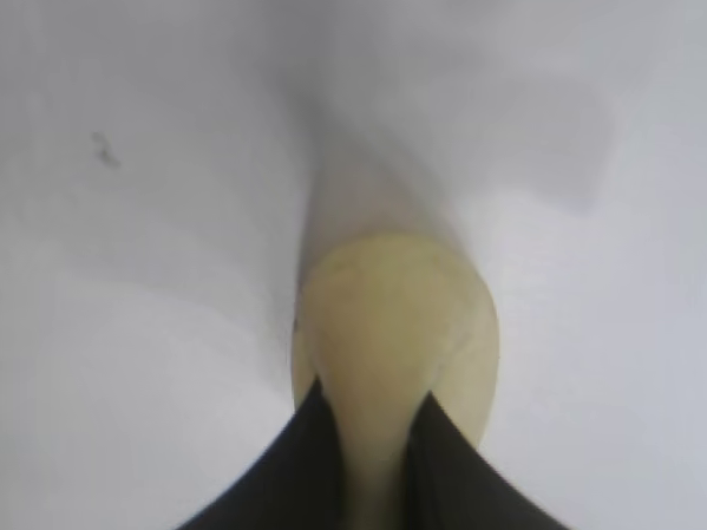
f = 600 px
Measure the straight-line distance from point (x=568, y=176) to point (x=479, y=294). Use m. Point (x=479, y=294) lies at a distance from point (x=568, y=176) of about 0.032 meters.
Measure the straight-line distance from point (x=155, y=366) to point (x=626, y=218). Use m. Point (x=626, y=218) lies at a distance from point (x=155, y=366) of about 0.112 meters.
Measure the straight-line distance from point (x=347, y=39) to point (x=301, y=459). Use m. Point (x=301, y=459) lies at a distance from point (x=347, y=39) of about 0.073 meters.
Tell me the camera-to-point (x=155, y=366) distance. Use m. The camera sees point (x=155, y=366) at a depth of 0.148 meters.
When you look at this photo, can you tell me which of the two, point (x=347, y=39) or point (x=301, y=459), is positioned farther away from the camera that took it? When point (x=347, y=39) and point (x=301, y=459) are compared by camera distance, the farther is point (x=347, y=39).
